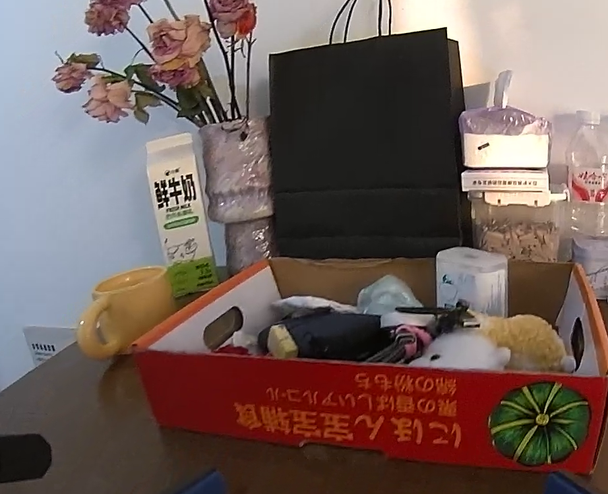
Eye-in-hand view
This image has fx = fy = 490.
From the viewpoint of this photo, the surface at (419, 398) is 26.7 centimetres away.
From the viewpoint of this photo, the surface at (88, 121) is 97.4 centimetres away.
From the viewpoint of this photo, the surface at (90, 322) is 49.0 centimetres away.
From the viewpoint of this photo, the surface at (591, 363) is 26.6 centimetres away.
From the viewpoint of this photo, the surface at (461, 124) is 54.2 centimetres away.
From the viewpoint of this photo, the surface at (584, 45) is 56.6 centimetres away.
